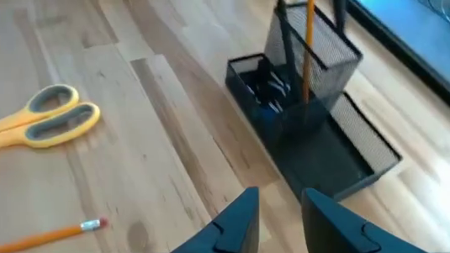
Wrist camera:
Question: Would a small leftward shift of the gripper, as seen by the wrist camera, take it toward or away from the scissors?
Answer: toward

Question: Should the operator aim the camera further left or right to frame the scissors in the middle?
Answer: left

